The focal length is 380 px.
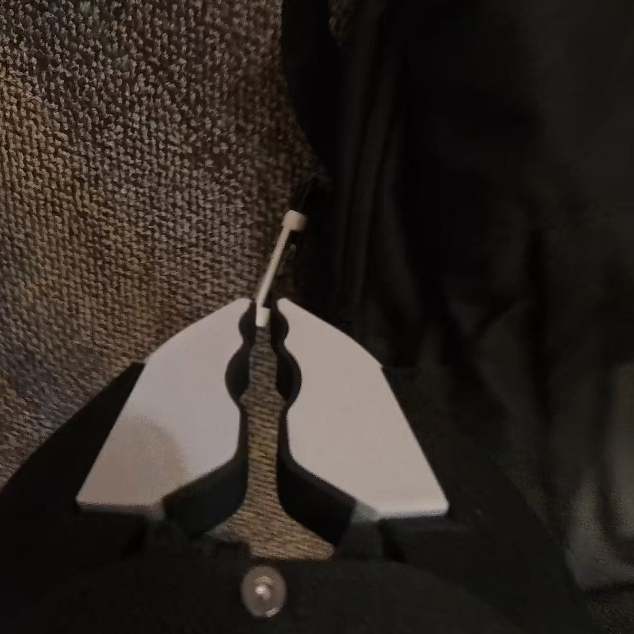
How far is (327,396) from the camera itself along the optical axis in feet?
0.290

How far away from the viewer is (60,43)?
10.21 inches

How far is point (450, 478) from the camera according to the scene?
0.073 metres

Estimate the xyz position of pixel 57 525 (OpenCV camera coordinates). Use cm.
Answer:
(-4.2, 3.3, 5.5)

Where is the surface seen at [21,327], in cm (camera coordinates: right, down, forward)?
(-26.1, 1.0, 30.2)

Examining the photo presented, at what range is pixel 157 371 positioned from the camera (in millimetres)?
89

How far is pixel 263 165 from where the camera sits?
0.971 ft

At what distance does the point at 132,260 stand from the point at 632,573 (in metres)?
0.381

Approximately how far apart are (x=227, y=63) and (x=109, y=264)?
0.179 metres

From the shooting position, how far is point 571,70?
0.524ft

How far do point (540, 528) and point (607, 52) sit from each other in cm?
17.5

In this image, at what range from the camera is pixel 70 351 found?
311 mm

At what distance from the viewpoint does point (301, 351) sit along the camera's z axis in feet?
0.335

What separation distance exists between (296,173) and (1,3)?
242 mm

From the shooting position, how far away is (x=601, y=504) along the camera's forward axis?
225 millimetres

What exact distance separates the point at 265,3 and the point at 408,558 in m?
0.337

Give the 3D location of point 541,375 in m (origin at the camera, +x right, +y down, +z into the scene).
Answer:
(0.108, 0.030, 0.207)
